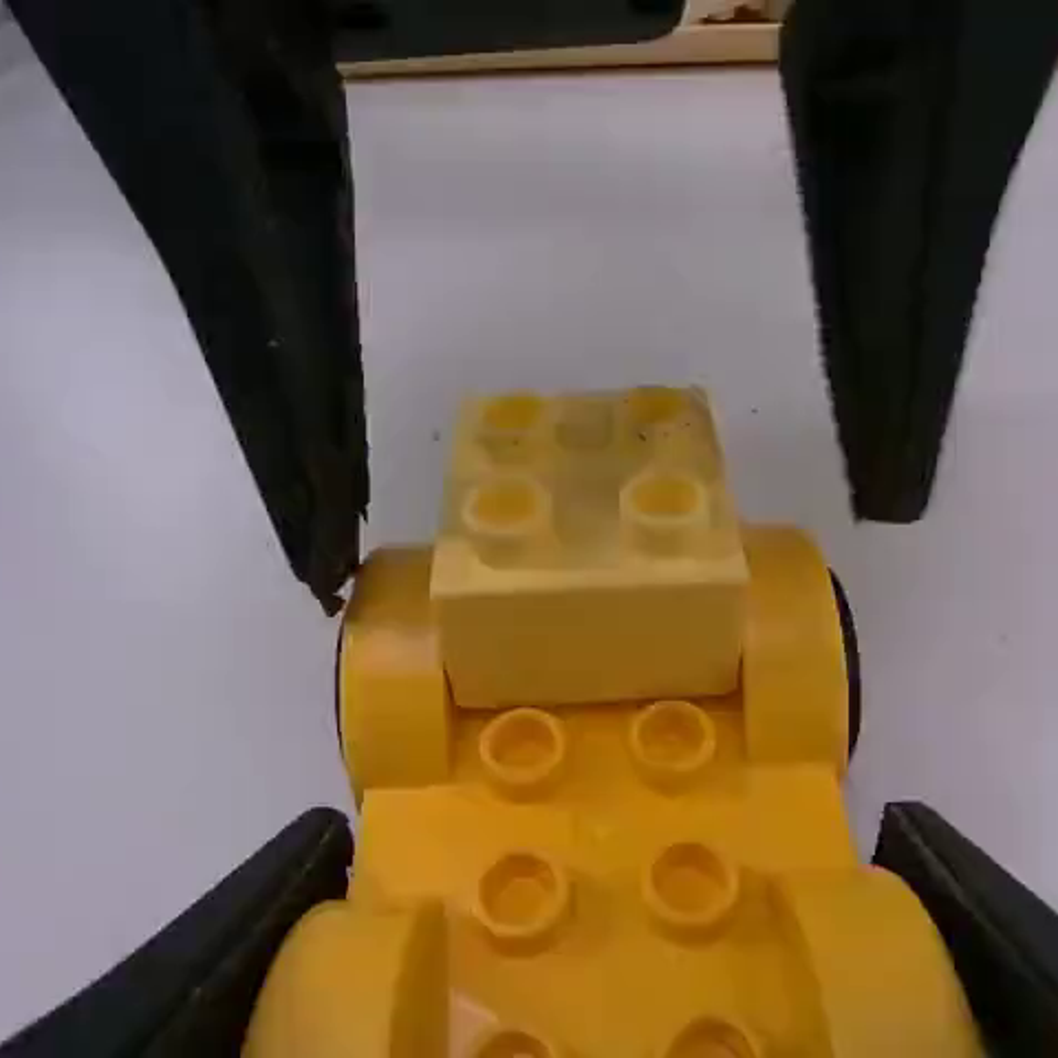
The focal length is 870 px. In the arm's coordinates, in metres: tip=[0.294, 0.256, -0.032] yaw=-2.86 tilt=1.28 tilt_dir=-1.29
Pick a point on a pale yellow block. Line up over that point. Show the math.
Pale yellow block: pixel (594, 635)
Where the gripper would land: (628, 856)
Gap right in the image ≈ -0.002 m
Gap up in the image ≈ 0.013 m
Image right, in the arm's axes = (cos(yaw), sin(yaw)) = (cos(-2.86), sin(-2.86)) = (-0.961, -0.278)
Image up, in the arm's axes = (-sin(yaw), cos(yaw)) = (0.278, -0.961)
Move = gap right · image right + gap up · image up = -0.002 · (-0.961, -0.278) + 0.013 · (0.278, -0.961) = (0.006, -0.012) m
Target = tip + move = (0.294, 0.256) + (0.006, -0.012) = (0.300, 0.244) m
Distance to move = √(0.006² + (-0.012)²) = 0.013 m
Lined up before the move (within 0.02 m)? 0.013 < 0.02, so yes
